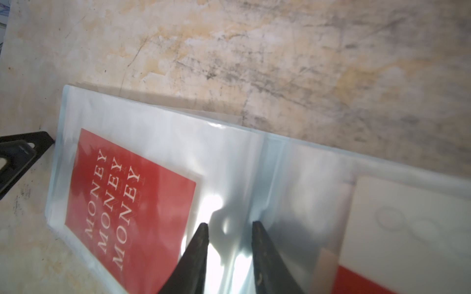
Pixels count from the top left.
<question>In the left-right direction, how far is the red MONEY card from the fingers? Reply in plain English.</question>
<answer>Roughly 7.8 cm to the left for the red MONEY card.</answer>
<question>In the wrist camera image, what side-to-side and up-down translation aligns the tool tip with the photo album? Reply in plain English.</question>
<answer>Needs 0.1 cm to the left and 3.8 cm up to point at the photo album.</answer>
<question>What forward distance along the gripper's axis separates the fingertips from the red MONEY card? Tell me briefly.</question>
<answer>Around 3.1 cm forward.</answer>
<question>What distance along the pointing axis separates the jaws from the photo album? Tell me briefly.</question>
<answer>Looks like 1.8 cm.</answer>
